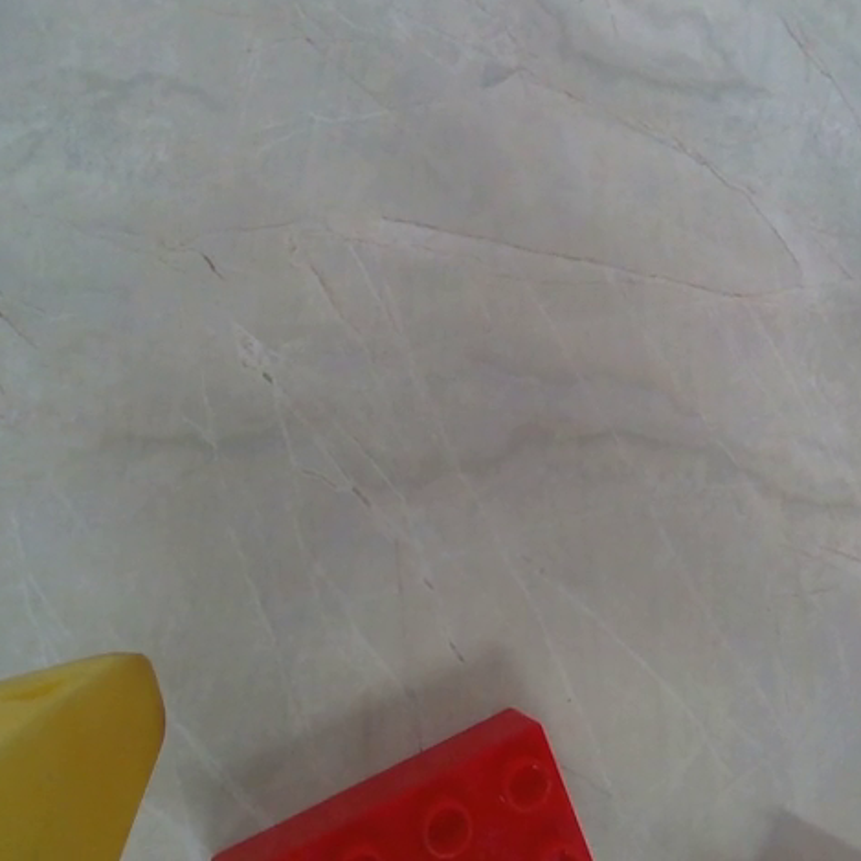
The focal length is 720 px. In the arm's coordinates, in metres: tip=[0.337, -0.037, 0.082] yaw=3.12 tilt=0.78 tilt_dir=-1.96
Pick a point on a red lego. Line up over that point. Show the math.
Red lego: pixel (436, 806)
Going straight down, the gripper lands at: (416, 665)
Error right in the image ≈ -0.001 m
Error up in the image ≈ -0.023 m
Image right, in the arm's axes = (cos(yaw), sin(yaw)) = (cos(3.12), sin(3.12)) = (-1.000, 0.022)
Image up, in the arm's axes = (-sin(yaw), cos(yaw)) = (-0.022, -1.000)
Move = error right × image right + error up × image up = -0.001 × (-1.000, 0.022) + (-0.023) × (-0.022, -1.000) = (0.002, 0.023) m
Goal = tip + move = (0.337, -0.037) + (0.002, 0.023) = (0.339, -0.014) m
Length of the move = √(0.002² + 0.023²) = 0.023 m
Already lined up (within 0.02 m)? 0.023 ≥ 0.02, so no
